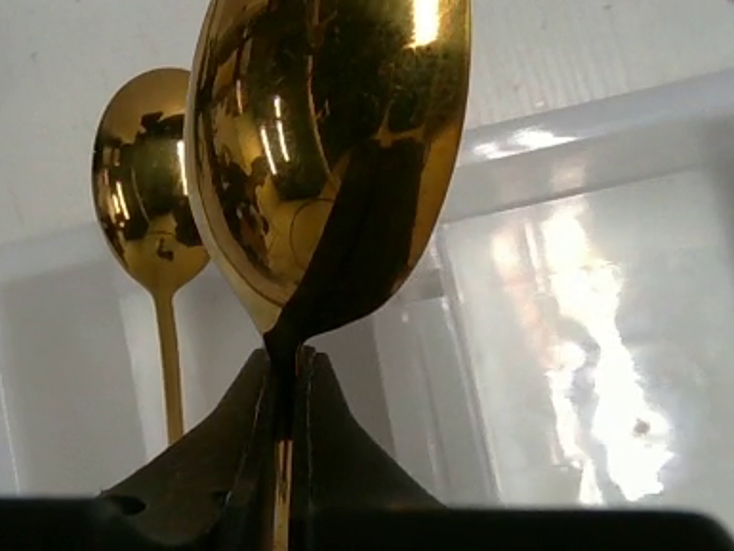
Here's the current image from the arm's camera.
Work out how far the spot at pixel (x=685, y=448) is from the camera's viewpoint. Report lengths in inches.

9.7

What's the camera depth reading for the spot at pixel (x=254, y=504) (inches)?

3.0

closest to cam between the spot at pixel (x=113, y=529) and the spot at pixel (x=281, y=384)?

spot at pixel (x=113, y=529)

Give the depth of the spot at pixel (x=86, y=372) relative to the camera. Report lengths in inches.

9.3

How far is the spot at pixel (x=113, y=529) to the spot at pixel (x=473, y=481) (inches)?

6.0

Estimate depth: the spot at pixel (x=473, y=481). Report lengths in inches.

7.0

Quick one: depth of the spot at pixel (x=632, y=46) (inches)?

10.1

